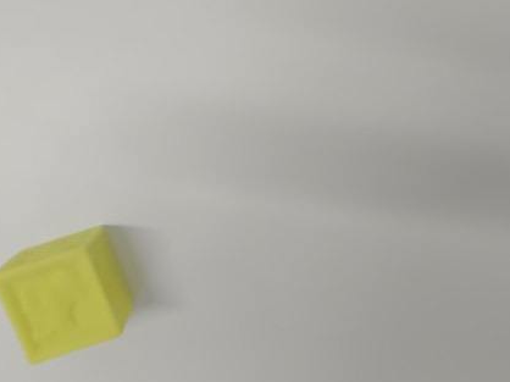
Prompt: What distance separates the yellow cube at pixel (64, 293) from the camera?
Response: 331 millimeters

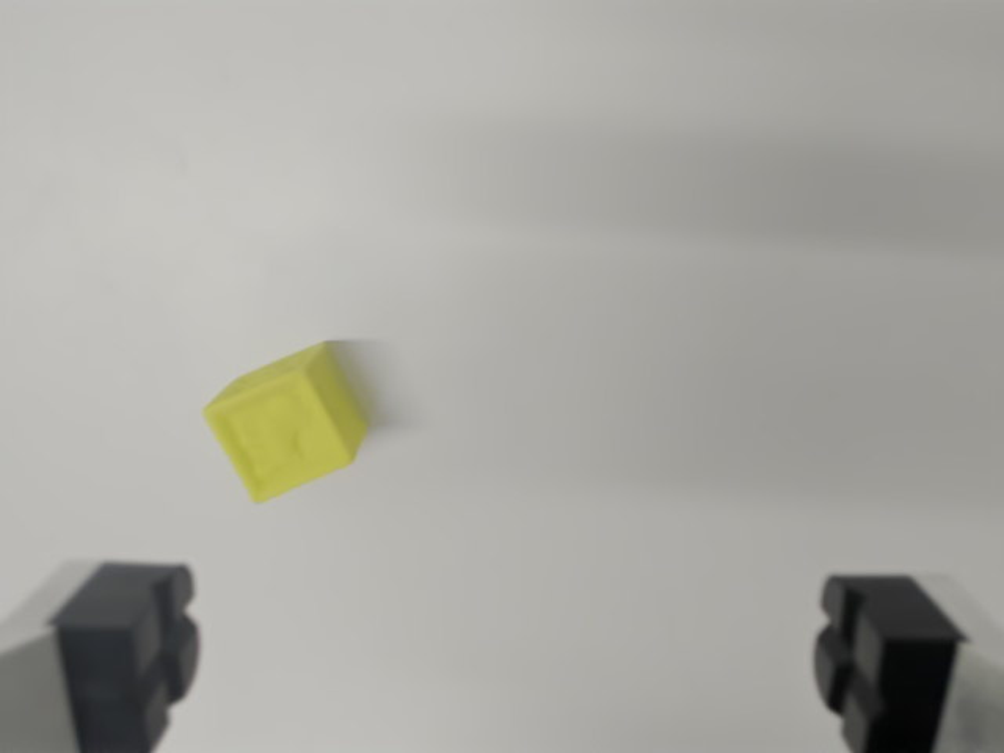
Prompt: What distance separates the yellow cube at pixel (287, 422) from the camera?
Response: 383 millimeters

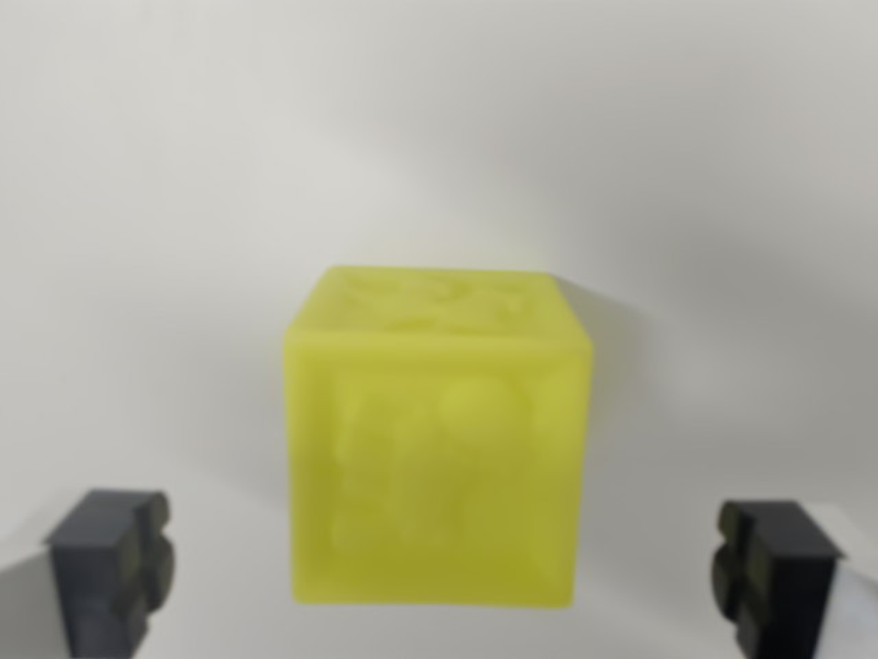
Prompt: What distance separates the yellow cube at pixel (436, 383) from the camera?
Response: 121 millimeters

